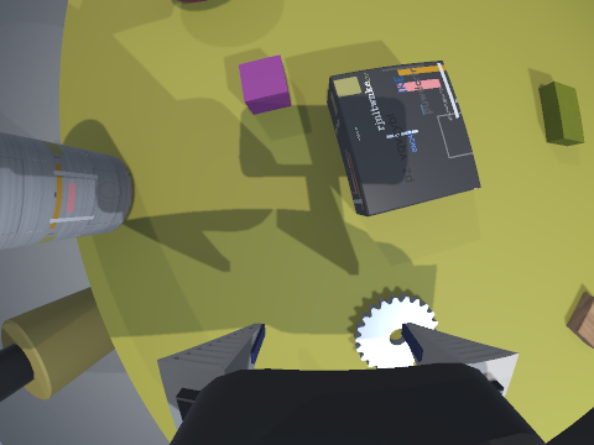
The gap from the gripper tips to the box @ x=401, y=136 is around ninety-six millimetres.
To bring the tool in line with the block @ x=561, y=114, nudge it right.
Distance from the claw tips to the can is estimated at one hundred fifty-four millimetres.
